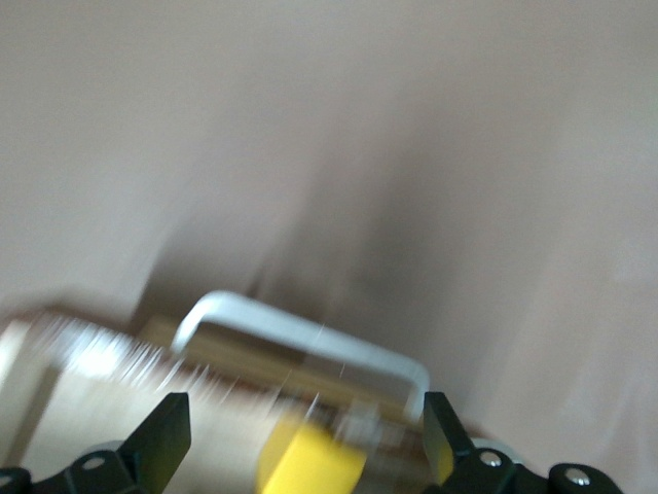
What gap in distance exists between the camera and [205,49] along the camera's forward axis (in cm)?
37.6

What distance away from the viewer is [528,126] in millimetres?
444

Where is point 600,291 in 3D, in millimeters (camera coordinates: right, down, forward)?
(321, 48, 472)

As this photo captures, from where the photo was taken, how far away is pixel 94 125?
1.184 feet

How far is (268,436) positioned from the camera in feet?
0.879

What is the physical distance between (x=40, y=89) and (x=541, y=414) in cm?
61.6

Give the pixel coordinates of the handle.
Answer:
[308, 334]

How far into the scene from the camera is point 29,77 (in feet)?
1.147

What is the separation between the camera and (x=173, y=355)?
0.733 feet

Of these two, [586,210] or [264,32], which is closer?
[264,32]

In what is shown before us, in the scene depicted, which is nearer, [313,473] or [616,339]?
[313,473]

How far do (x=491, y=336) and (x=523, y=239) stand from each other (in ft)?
0.378

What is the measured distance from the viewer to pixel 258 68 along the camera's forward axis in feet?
1.265

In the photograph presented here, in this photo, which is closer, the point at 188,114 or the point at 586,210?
the point at 188,114

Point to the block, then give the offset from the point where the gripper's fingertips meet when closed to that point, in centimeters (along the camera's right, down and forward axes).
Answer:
(315,464), offset (0.0, 6.5, 7.2)

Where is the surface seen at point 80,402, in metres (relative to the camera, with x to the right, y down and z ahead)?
(-0.174, 0.105, 0.273)

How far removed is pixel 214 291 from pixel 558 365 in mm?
401

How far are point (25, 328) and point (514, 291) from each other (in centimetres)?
44.1

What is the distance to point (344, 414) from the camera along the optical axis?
0.798ft
